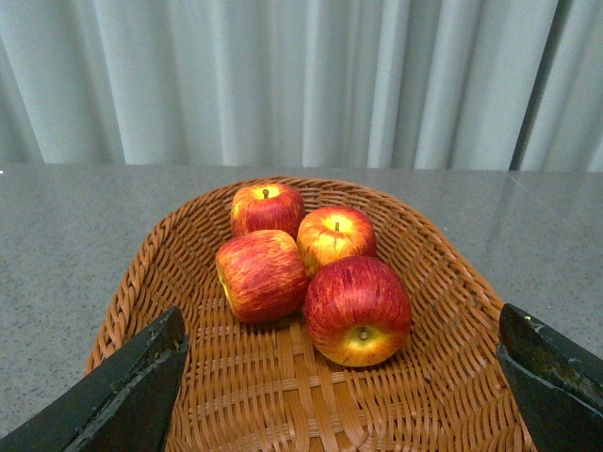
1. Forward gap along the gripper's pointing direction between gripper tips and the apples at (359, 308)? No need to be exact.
About 0.09 m
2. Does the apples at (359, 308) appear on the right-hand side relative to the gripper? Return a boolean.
True
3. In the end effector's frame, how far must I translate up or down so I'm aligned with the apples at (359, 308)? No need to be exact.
Down 0.08 m
